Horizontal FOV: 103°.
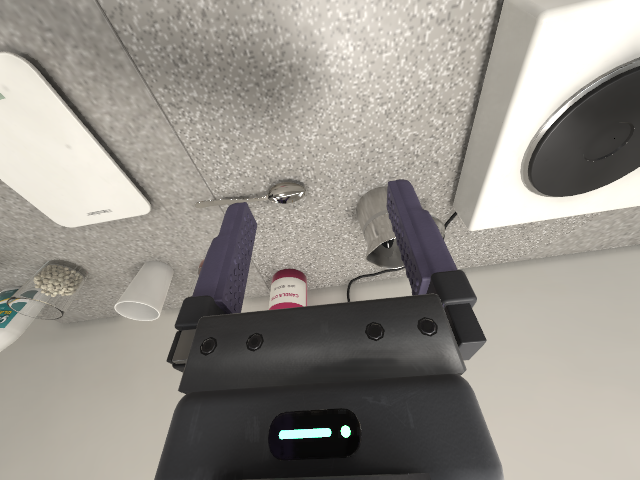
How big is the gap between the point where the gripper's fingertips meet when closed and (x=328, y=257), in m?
0.41

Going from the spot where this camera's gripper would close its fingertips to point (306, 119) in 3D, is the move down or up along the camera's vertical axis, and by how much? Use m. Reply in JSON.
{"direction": "up", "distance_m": 0.140}

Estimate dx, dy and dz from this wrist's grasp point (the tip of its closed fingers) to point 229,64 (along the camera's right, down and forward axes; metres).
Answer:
(-0.101, -0.180, 0.157)

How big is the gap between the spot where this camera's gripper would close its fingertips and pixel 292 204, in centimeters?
30.9

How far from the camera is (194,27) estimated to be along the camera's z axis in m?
0.26

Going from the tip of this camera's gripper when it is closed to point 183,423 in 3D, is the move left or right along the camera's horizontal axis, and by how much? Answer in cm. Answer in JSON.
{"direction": "left", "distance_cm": 2.9}

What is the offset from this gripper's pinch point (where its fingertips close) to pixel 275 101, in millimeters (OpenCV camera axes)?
(-54, -154, 186)

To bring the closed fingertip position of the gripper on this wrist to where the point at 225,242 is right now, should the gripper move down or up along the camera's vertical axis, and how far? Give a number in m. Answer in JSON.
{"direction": "down", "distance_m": 0.019}

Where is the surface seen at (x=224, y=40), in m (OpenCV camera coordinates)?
(-0.102, -0.213, 0.271)

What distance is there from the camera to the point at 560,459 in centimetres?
35.7

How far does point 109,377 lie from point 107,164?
1.629ft

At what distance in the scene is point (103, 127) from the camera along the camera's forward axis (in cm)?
32.9

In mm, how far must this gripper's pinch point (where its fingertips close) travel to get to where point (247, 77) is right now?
254

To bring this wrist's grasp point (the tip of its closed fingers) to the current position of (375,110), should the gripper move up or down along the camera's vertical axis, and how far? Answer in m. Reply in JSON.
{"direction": "up", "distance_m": 0.150}

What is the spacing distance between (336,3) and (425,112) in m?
0.16

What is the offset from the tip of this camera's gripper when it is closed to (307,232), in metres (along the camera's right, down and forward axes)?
(-0.023, 0.004, 0.352)

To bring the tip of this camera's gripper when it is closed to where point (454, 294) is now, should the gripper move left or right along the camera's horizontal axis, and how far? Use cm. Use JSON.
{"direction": "right", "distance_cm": 4.2}

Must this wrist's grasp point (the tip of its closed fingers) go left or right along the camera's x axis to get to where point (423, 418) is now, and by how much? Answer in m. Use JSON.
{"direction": "right", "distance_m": 0.022}

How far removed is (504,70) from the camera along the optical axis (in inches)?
10.30

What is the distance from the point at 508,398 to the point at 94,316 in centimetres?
94.4
